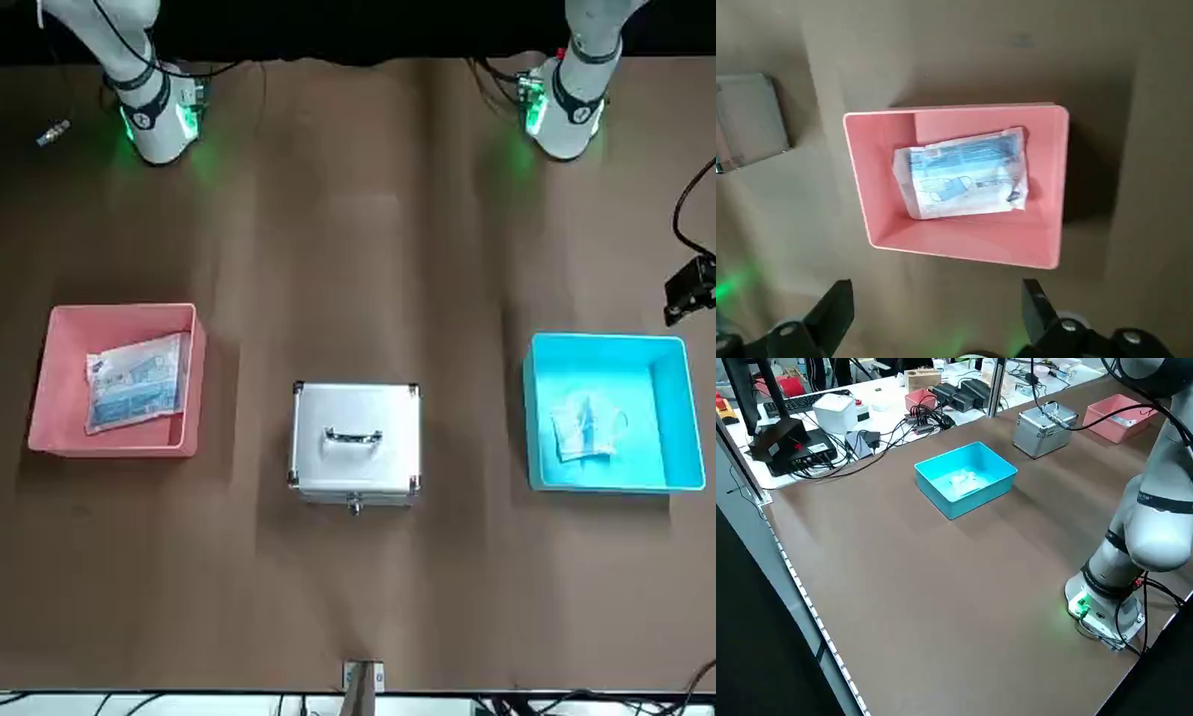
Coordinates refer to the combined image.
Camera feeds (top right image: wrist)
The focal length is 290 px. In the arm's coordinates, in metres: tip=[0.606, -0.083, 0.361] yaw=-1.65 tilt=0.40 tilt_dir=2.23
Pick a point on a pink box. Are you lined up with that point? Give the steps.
Pink box: at (1047, 190)
Spot straight below the gripper: (1014, 137)
Offset right in the image ≈ 0.059 m
Offset up in the image ≈ -0.090 m
Image right, in the arm's axes = (cos(yaw), sin(yaw)) = (cos(-1.65), sin(-1.65)) = (-0.079, -0.997)
Image up, in the arm's axes = (-sin(yaw), cos(yaw)) = (0.997, -0.079)
Move = offset right × image right + offset up × image up = 0.059 × (-0.079, -0.997) + (-0.090) × (0.997, -0.079) = (-0.094, -0.052) m
New position = tip + move = (0.606, -0.083) + (-0.094, -0.052) = (0.512, -0.135) m
Length of the move = √((-0.094)² + (-0.052)²) = 0.107 m
Lined up (within 0.02 m)? 0.107 ≥ 0.02, so no
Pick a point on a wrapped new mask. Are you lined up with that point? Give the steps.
Wrapped new mask: at (962, 183)
Spot straight below the gripper: (1014, 137)
Offset right in the image ≈ -0.085 m
Offset up in the image ≈ -0.085 m
Image right, in the arm's axes = (cos(yaw), sin(yaw)) = (cos(-1.65), sin(-1.65)) = (-0.079, -0.997)
Image up, in the arm's axes = (-sin(yaw), cos(yaw)) = (0.997, -0.079)
Move = offset right × image right + offset up × image up = -0.085 × (-0.079, -0.997) + (-0.085) × (0.997, -0.079) = (-0.078, 0.091) m
New position = tip + move = (0.606, -0.083) + (-0.078, 0.091) = (0.528, 0.008) m
Length of the move = √((-0.078)² + 0.091²) = 0.120 m
Lined up (within 0.02 m)? 0.120 ≥ 0.02, so no
